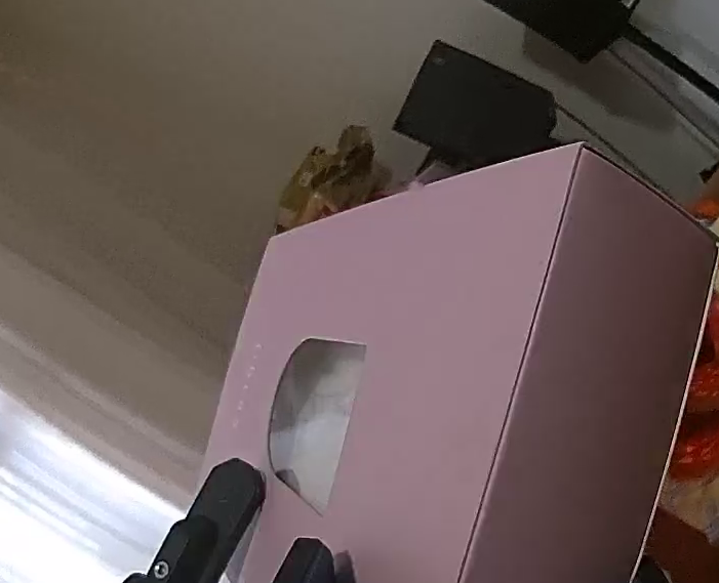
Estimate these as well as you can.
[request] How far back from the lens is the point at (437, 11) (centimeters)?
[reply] From the lens, the point at (437, 11) is about 110.2 cm away.
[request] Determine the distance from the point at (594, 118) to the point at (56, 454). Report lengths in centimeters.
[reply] The 3D distance between the point at (594, 118) and the point at (56, 454) comes to 104.9 cm.
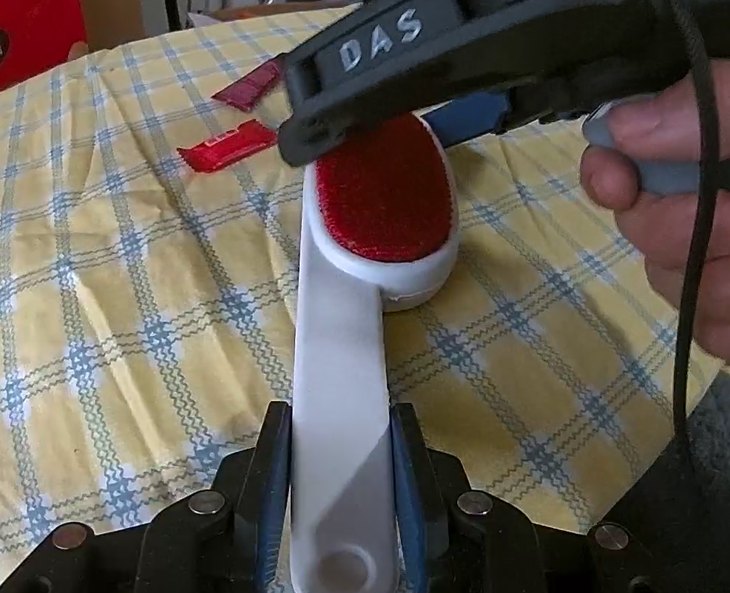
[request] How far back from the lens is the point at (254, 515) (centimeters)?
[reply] From the lens, the point at (254, 515) is about 7.4 cm away.
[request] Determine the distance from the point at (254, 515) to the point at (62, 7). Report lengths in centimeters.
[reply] The 3D distance between the point at (254, 515) and the point at (62, 7) comes to 62.2 cm.
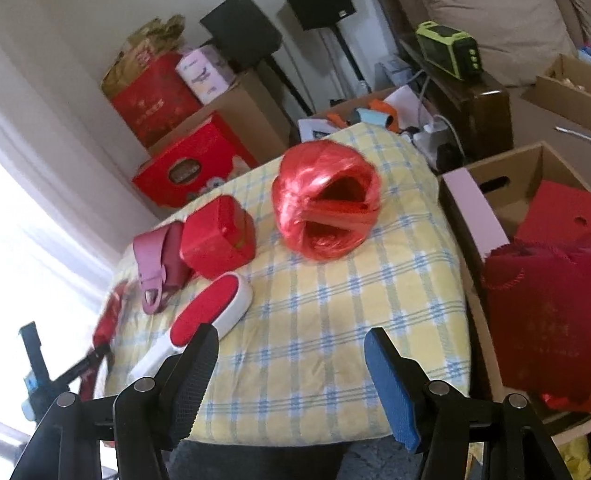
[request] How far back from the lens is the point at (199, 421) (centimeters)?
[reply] From the lens, the point at (199, 421) is about 21.7 cm away.
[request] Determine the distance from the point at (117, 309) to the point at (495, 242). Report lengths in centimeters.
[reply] The 3D distance between the point at (117, 309) and the point at (495, 242) comes to 55.3 cm.
